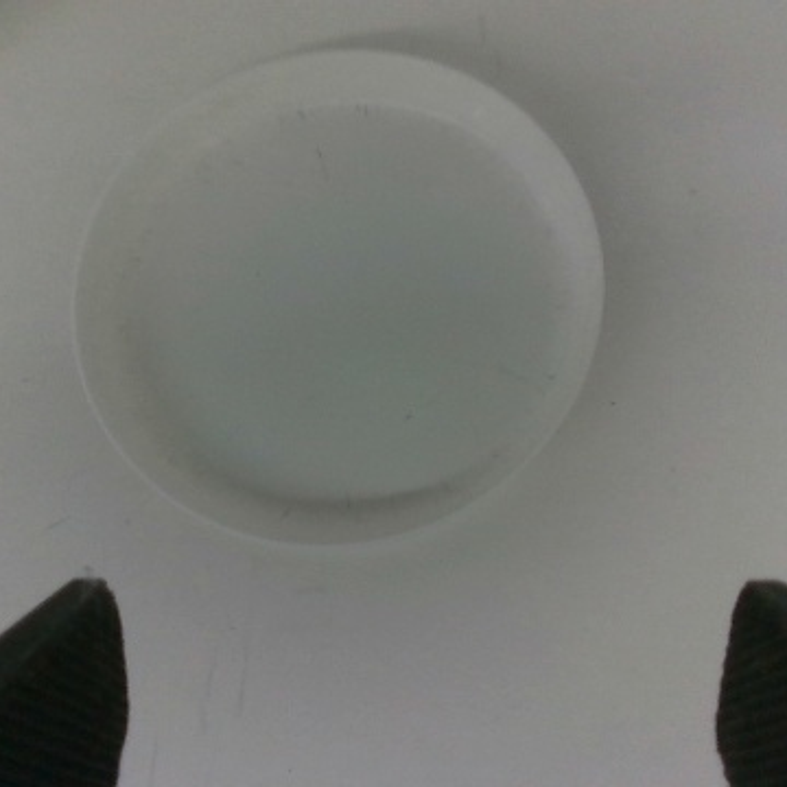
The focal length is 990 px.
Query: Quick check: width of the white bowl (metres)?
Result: 0.195
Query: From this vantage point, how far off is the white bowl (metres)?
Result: 0.370
